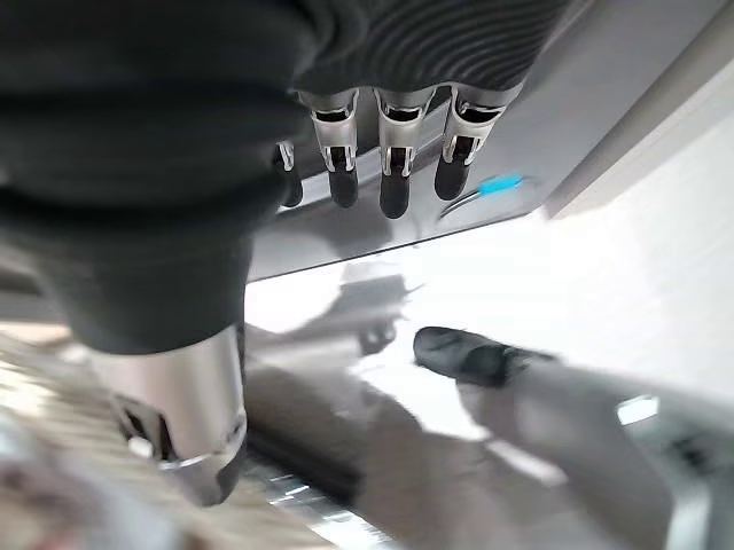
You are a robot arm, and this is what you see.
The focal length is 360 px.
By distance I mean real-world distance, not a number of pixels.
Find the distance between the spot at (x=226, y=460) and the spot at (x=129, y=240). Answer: I'd say 5.3 cm.
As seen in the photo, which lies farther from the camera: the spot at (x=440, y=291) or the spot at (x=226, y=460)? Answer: That's the spot at (x=440, y=291).
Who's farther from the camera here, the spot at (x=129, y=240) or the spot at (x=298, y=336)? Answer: The farther one is the spot at (x=298, y=336).
